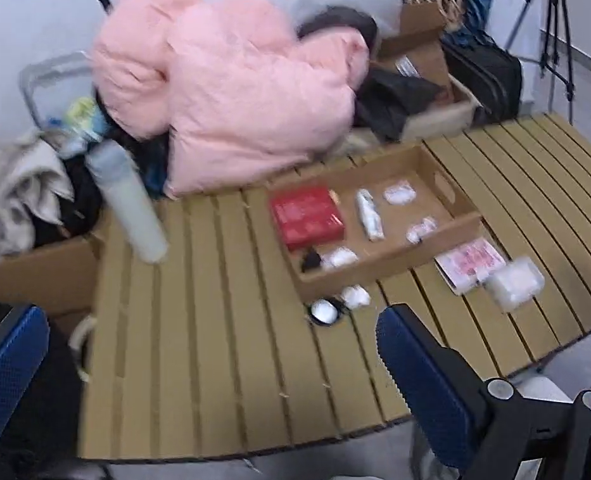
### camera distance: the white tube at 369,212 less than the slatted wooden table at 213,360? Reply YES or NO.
NO

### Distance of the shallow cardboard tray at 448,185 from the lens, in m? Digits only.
0.646

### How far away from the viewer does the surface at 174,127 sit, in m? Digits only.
0.683

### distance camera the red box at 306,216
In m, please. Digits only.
0.649

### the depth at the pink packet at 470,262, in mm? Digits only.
576

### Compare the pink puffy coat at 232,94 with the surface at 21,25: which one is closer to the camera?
pink puffy coat at 232,94

